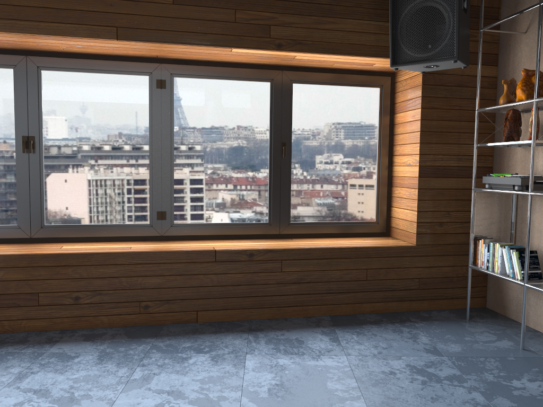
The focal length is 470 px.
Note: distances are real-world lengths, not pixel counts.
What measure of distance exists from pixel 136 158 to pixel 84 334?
4.42ft

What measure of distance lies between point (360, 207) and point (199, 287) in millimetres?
1578

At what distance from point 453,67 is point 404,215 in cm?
123

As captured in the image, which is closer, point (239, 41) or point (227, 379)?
point (227, 379)

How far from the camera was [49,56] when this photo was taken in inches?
137

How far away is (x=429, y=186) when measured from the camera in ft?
12.1

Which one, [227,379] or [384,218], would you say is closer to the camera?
[227,379]

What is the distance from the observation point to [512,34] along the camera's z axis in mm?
3574

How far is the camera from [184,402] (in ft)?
7.37

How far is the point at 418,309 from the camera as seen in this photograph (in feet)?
12.3

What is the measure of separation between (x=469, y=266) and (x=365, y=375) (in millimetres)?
1413

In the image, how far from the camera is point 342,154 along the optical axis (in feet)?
13.2

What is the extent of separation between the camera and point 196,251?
3.35 metres

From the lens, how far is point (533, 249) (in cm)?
337

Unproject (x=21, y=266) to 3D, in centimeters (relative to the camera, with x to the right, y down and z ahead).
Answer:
(-166, 43, 312)

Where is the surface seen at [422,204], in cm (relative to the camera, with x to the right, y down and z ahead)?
(119, 1, 368)

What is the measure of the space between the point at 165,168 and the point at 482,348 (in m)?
2.58

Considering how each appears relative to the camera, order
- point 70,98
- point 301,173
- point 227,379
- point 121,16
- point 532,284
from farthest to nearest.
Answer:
point 301,173 → point 70,98 → point 121,16 → point 532,284 → point 227,379

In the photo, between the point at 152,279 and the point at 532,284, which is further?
the point at 152,279

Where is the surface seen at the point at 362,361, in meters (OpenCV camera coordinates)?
(0.54, 0.93, 2.75)

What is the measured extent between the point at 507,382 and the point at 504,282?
133 centimetres

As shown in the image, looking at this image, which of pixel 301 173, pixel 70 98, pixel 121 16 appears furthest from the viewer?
pixel 301 173

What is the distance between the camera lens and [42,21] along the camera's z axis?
3037mm
